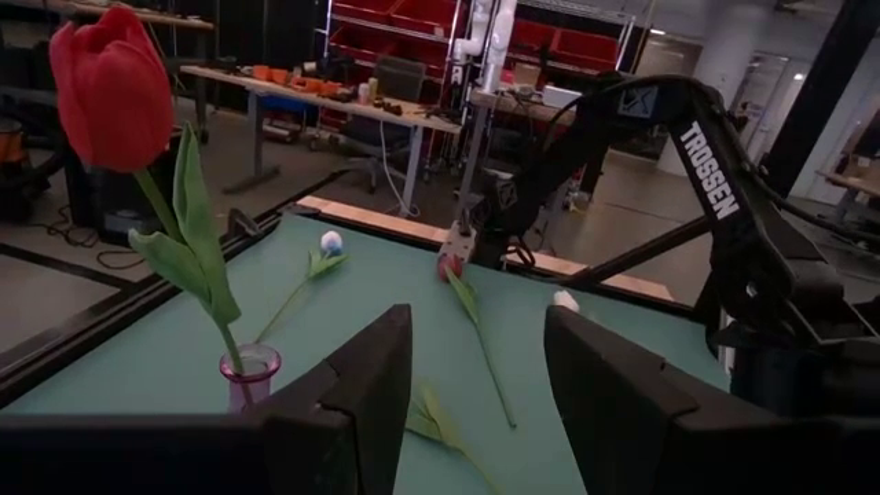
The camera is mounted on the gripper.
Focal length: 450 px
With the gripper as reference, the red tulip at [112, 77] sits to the left.
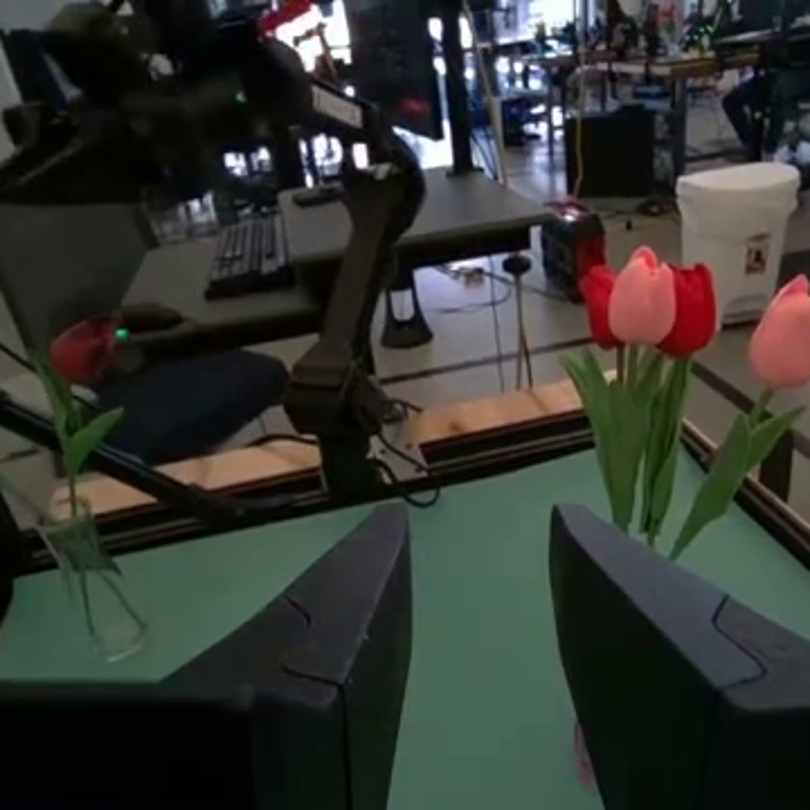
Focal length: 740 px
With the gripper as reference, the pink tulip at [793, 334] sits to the right.
